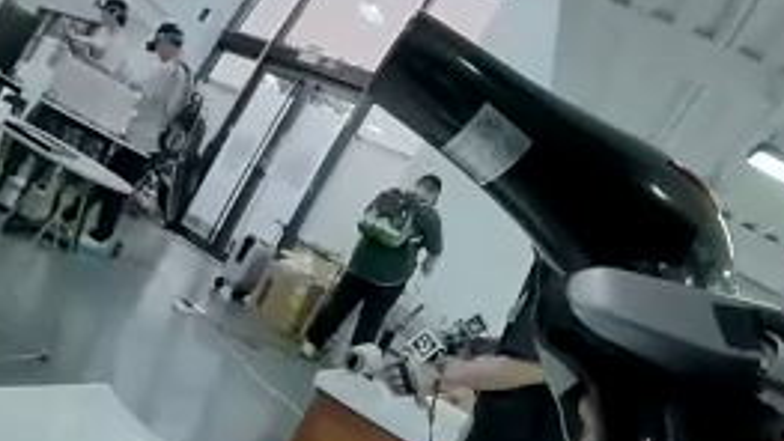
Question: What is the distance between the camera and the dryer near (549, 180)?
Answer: 19 centimetres

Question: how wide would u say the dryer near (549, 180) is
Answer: 6 centimetres

